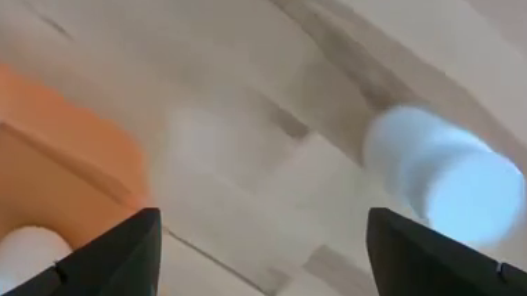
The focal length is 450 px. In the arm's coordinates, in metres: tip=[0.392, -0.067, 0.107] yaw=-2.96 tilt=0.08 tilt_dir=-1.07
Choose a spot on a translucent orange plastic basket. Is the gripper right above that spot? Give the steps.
Translucent orange plastic basket: at (56, 145)
Going straight down, the gripper lands at: (260, 127)
Error right in the picture: about -0.100 m
Error up in the picture: about -0.009 m
Picture right, in the arm's axes = (cos(yaw), sin(yaw)) = (cos(-2.96), sin(-2.96)) = (-0.984, -0.181)
Picture up, in the arm's axes = (-sin(yaw), cos(yaw)) = (0.181, -0.984)
Move = error right * picture right + error up * picture up = -0.100 * (-0.984, -0.181) + (-0.009) * (0.181, -0.984) = (0.097, 0.027) m
New position = tip + move = (0.392, -0.067) + (0.097, 0.027) = (0.489, -0.040) m
Length of the move = sqrt(0.097^2 + 0.027^2) = 0.101 m
Lined up (within 0.02 m)? 0.101 >= 0.02, so no
